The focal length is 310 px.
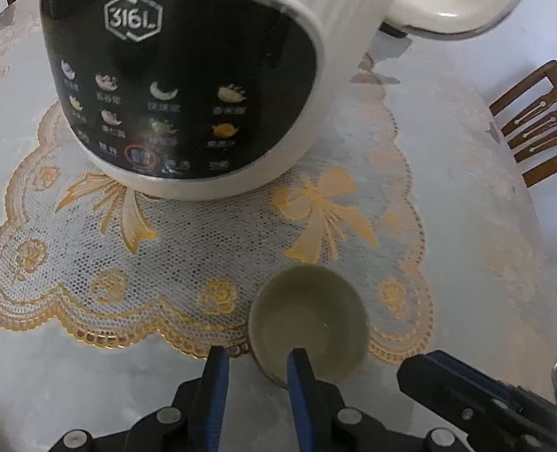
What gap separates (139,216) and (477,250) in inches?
10.74

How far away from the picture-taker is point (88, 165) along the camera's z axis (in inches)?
6.71

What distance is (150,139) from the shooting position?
0.11 m

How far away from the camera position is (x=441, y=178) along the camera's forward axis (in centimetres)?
26.6

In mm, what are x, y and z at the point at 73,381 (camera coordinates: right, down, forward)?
(-103, 74, 115)

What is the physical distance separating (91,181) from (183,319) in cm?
10.4

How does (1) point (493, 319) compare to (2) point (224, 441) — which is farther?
(1) point (493, 319)

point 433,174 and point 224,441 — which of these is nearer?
point 224,441

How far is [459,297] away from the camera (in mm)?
210

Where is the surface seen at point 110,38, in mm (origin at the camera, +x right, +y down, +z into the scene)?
(-49, -60, 72)

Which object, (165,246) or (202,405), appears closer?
(202,405)

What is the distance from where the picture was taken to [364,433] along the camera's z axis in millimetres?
64

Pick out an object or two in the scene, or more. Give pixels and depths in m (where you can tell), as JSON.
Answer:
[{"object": "small bowl", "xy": [309, 323], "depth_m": 0.154}, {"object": "bench", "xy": [14, 377], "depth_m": 0.104}, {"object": "lace doily", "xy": [187, 255]}, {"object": "cream electric cooker", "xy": [187, 83], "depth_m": 0.090}]

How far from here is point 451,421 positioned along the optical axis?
87mm

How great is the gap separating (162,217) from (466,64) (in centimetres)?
127.0

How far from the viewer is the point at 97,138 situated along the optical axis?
0.12 m

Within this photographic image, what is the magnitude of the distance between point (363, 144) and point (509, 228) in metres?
0.20

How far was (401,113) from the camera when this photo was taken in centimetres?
29.5
